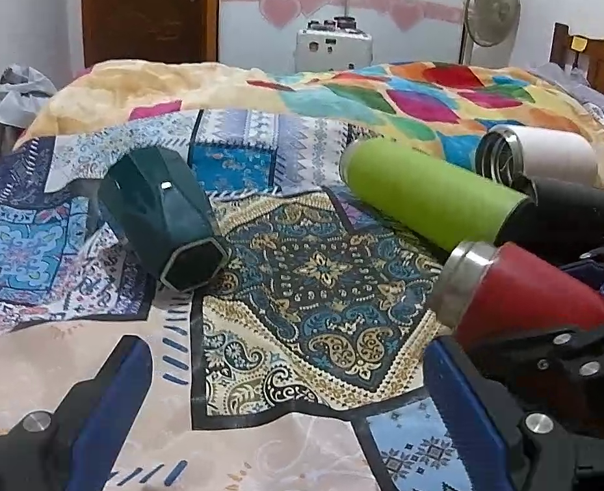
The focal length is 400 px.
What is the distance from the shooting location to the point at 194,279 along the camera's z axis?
0.801ft

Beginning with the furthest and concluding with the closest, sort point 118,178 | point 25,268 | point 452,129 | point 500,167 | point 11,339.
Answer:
point 452,129
point 25,268
point 500,167
point 118,178
point 11,339

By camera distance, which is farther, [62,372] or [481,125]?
[481,125]

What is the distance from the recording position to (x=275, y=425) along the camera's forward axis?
0.163 m

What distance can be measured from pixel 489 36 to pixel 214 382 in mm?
2052

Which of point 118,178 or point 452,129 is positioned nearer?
point 118,178

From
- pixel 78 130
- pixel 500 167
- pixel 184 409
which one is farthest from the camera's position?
pixel 78 130

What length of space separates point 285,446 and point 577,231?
272 millimetres

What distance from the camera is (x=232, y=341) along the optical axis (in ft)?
0.661

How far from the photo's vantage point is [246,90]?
2.106 feet

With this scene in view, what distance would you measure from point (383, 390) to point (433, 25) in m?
2.403

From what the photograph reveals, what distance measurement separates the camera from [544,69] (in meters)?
1.219

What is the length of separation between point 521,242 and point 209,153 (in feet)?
1.359

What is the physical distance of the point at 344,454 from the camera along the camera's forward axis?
148mm

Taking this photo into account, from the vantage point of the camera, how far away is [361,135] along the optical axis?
0.609m

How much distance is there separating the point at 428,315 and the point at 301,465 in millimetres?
129

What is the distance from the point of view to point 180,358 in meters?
0.193

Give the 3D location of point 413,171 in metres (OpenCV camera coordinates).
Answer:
(0.088, -0.058, 0.302)

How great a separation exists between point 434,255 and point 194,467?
222mm

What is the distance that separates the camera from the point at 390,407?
6.95 inches

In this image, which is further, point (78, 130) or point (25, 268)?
point (78, 130)

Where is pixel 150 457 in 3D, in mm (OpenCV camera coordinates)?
(-63, 91, 144)

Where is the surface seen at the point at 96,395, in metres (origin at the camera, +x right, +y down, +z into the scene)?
(-0.047, 0.035, 0.079)
